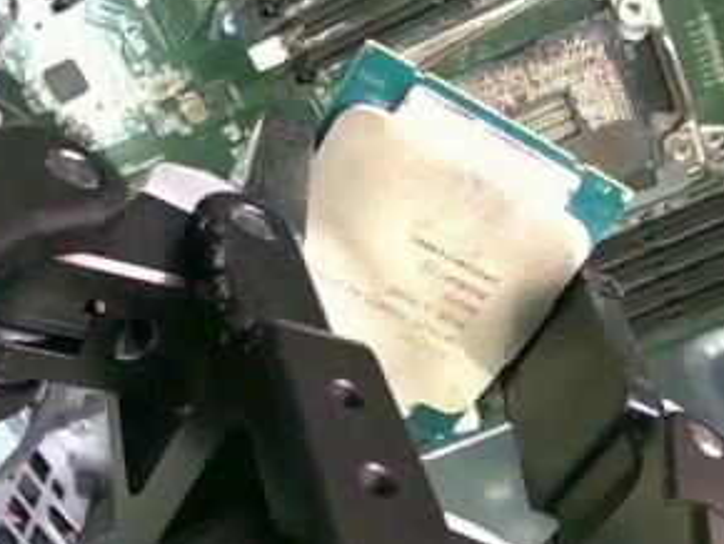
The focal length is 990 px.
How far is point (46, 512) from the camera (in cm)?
35.0
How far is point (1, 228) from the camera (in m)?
0.090
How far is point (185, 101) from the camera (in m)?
0.295
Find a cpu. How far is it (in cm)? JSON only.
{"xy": [440, 270], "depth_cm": 14.6}
